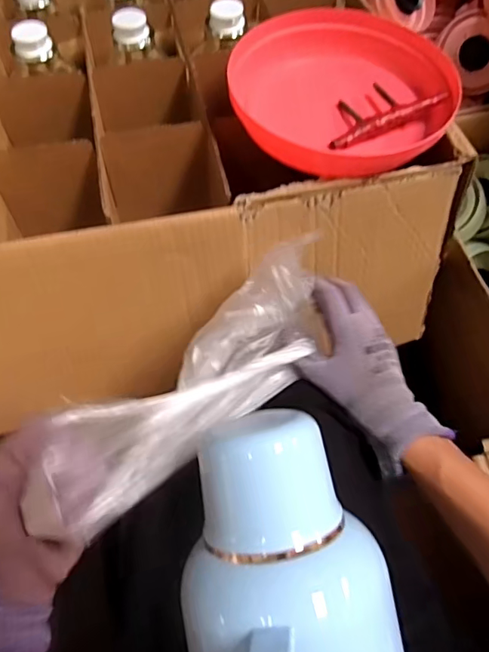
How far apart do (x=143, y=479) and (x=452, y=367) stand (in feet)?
1.702

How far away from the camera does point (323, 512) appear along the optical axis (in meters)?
0.319

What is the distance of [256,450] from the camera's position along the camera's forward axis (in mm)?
311

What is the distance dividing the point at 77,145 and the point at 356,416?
15.62 inches

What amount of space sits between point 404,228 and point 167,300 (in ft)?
0.850

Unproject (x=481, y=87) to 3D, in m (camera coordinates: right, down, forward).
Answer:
(0.418, -0.422, 0.861)

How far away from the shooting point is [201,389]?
0.370 metres

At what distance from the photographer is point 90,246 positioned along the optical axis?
456 millimetres

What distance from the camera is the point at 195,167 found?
1.910 feet

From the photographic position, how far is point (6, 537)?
12.29 inches

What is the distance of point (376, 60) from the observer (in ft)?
1.774

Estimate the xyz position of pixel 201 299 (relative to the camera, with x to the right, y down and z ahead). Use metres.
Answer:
(-0.045, -0.028, 0.515)

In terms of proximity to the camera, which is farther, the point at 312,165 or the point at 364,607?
the point at 312,165

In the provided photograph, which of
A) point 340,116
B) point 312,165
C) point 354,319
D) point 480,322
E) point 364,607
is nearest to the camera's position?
point 364,607

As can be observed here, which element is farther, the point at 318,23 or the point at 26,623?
the point at 318,23

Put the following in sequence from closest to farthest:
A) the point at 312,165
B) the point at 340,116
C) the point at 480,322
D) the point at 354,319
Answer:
the point at 354,319 < the point at 312,165 < the point at 340,116 < the point at 480,322

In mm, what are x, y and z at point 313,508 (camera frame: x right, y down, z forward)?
(42, 110, 316)

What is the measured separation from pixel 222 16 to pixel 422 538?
60.8 cm

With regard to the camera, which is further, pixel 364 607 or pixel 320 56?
pixel 320 56

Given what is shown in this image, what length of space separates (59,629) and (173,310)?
44.5 cm

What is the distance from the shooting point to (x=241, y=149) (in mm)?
618

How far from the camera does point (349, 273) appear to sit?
1.773 ft

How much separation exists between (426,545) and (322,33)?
525mm
